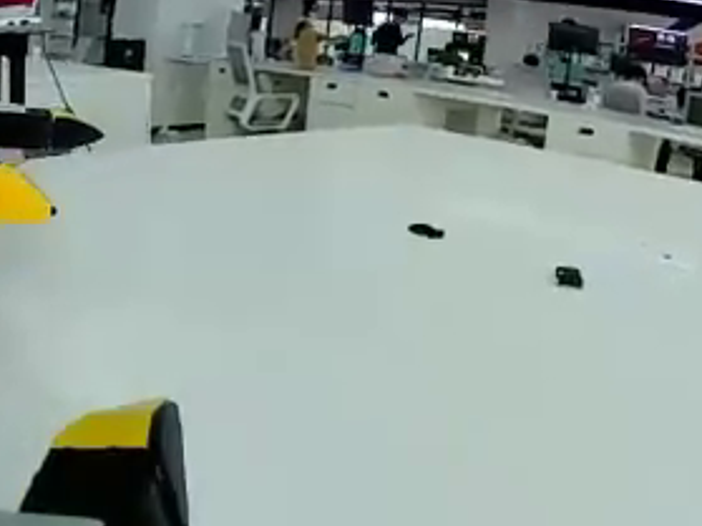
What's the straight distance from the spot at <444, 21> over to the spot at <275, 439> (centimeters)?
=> The distance is about 507.1 centimeters.
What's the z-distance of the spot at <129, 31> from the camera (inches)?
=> I'd say 186.4 inches.
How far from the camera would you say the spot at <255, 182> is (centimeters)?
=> The camera is 63.9 centimeters from the spot at <255, 182>.
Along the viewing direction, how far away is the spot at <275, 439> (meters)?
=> Maybe 0.228 meters.
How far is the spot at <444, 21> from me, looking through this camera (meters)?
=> Maybe 4.630 meters.
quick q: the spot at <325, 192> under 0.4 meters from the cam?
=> No
